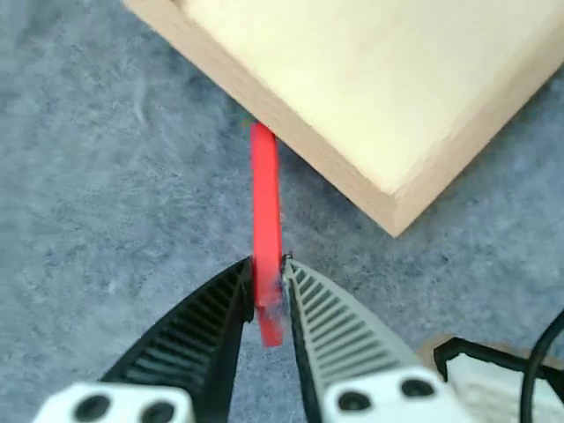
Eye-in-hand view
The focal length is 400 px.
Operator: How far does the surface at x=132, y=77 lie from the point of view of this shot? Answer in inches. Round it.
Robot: 6 in
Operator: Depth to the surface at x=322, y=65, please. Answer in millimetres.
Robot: 147 mm
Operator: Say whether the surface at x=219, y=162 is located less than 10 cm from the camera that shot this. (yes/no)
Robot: No
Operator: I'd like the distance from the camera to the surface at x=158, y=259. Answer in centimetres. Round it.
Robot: 19 cm
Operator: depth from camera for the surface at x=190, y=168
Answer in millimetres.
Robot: 168 mm
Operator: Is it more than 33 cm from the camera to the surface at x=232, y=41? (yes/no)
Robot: No
